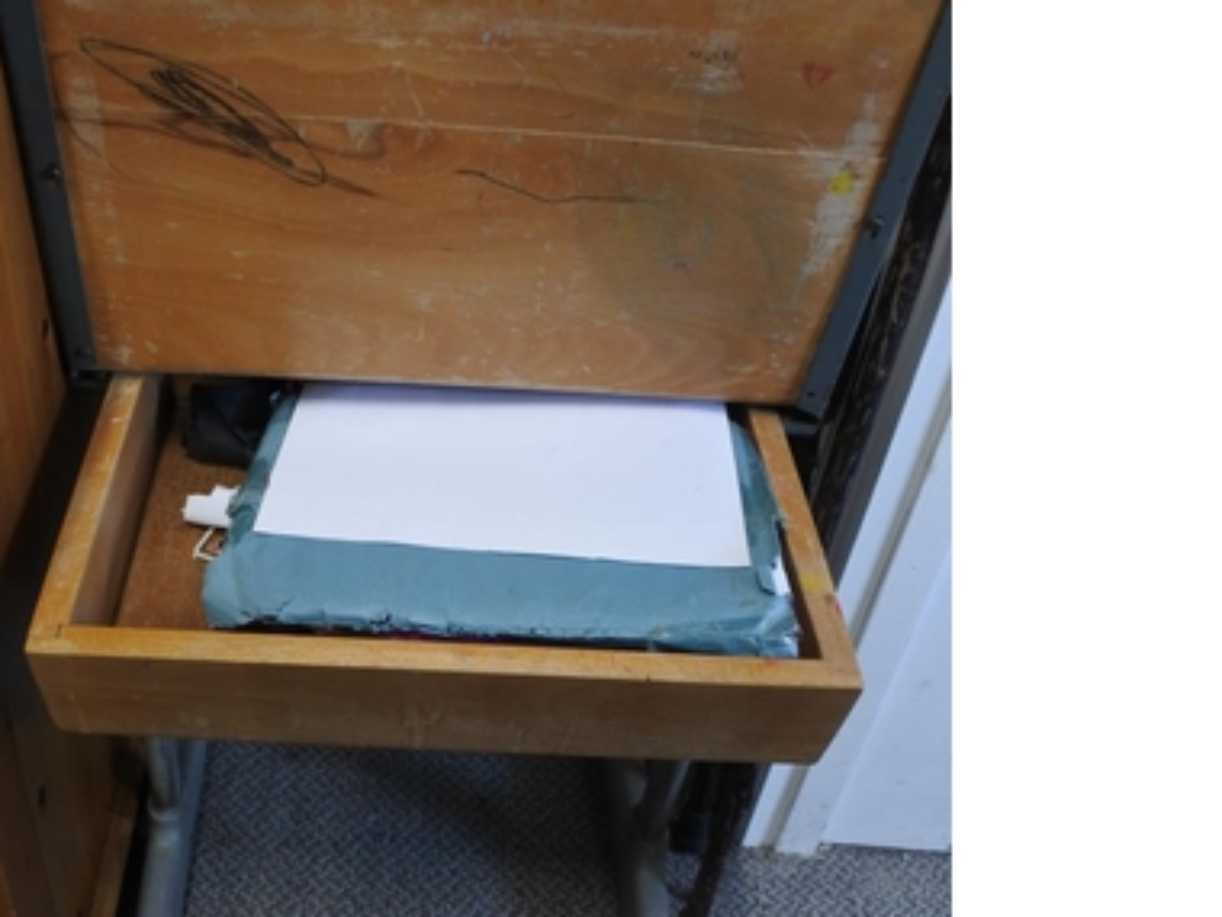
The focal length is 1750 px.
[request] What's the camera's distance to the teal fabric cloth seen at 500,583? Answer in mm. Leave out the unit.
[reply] 1074
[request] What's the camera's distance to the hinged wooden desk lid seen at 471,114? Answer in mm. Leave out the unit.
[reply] 1032
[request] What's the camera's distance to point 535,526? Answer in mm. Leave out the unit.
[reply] 1115
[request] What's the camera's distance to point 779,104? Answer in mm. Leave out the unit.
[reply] 1024
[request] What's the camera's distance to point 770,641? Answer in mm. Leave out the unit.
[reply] 1051
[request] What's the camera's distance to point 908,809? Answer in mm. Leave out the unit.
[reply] 1585
